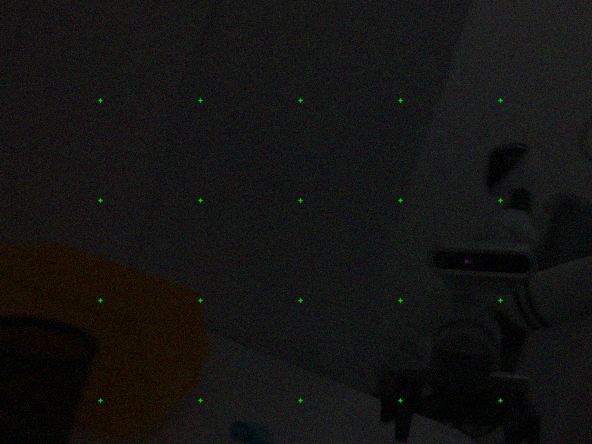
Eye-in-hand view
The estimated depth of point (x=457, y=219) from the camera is ninety-five inches.
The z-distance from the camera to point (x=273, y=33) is thirty-five inches.
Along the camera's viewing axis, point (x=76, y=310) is twenty inches out.
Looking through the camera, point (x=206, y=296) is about thirty-six inches away.
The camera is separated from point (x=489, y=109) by ninety-four inches.
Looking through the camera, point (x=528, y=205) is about eighty inches away.
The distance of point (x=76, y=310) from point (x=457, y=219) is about eighty-three inches.
